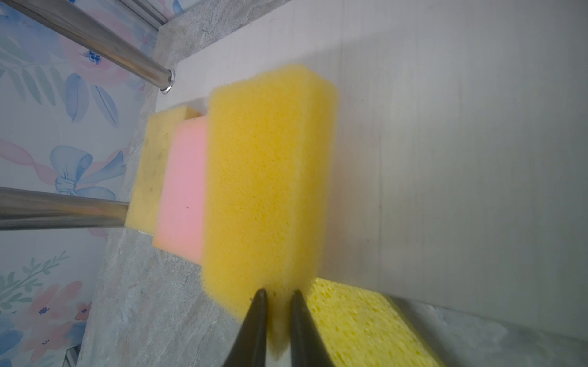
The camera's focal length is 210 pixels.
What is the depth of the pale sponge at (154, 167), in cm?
19.7
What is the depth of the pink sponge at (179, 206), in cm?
15.8
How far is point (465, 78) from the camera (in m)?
0.100
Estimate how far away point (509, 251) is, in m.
0.083
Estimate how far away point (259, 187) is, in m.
0.100
